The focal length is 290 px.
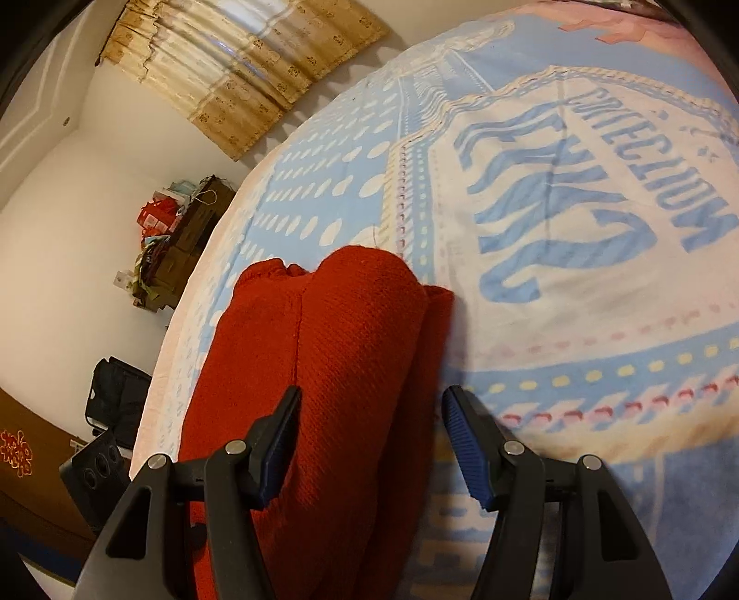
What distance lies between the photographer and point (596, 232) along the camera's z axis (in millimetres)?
96

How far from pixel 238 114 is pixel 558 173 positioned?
224.3 cm

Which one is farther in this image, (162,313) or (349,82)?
(162,313)

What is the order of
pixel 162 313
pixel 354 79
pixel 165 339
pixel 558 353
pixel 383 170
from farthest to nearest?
pixel 162 313 > pixel 354 79 > pixel 165 339 > pixel 383 170 > pixel 558 353

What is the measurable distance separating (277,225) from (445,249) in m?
0.309

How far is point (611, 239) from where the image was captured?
3.54 inches

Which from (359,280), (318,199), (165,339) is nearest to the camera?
(359,280)

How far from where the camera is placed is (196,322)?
0.502 meters

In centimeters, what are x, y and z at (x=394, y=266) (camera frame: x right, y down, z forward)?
(0.9, -2.3, 12.1)

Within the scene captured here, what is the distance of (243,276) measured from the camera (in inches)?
9.59

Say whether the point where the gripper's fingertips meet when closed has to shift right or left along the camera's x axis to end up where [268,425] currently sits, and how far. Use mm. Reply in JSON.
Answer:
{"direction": "left", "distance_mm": 36}

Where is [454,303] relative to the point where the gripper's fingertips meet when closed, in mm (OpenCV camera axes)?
(40, -44, 9)

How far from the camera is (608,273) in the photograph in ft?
0.286

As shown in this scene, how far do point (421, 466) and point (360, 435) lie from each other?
34 mm

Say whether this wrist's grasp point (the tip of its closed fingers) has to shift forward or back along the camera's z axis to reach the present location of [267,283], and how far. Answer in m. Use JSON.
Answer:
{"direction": "forward", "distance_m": 0.079}

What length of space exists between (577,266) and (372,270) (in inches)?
3.58

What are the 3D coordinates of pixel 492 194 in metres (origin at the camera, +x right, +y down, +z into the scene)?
(0.072, -0.075, 0.149)

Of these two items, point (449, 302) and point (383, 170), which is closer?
point (449, 302)

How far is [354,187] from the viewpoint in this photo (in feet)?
0.875

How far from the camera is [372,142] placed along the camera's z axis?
30.2 centimetres

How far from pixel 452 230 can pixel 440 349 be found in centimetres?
7.7

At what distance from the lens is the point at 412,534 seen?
95 millimetres

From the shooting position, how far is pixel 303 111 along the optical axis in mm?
1590

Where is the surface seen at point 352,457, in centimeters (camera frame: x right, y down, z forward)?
(-0.7, 4.9, 9.2)

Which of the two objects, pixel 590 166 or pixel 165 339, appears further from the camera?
pixel 165 339

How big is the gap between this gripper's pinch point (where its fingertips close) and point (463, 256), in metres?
0.087
